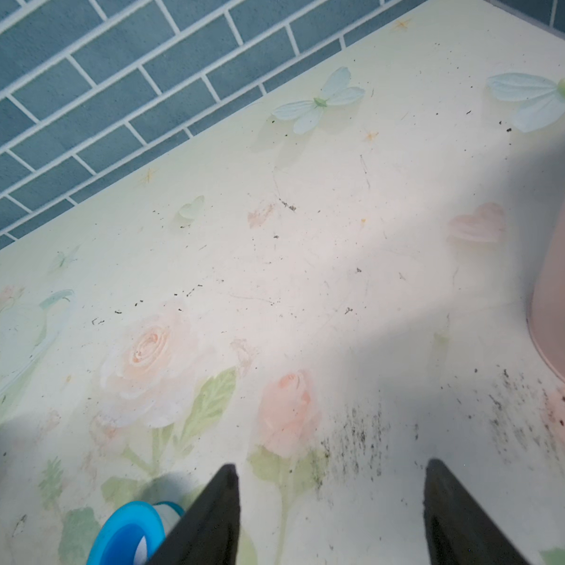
[request] What's the offset between my fingertips and the blue roll located at [131, 533], per axis of my own frame (centimeters)?
[reply] left: 11.4 cm, down: 11.3 cm, forward: 4.4 cm
